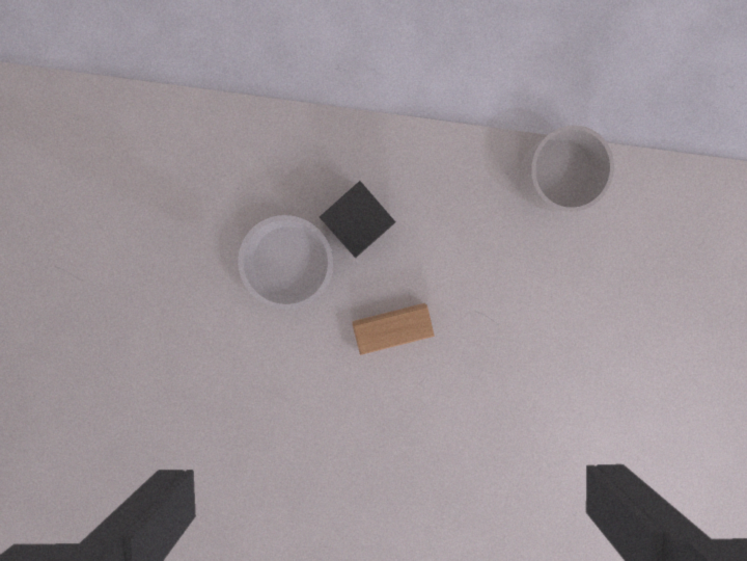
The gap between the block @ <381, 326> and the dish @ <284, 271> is 0.026 metres.
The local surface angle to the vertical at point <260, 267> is 89°.
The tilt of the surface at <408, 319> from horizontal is 0°.
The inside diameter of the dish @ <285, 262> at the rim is 0.048 metres.
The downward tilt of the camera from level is 84°.
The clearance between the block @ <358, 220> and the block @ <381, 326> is 0.038 metres.
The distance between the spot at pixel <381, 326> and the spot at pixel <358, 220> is 0.066 metres.
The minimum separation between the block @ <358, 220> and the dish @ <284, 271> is 0.005 metres.
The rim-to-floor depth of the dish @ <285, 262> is 0.011 metres.
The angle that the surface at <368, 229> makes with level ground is 0°.
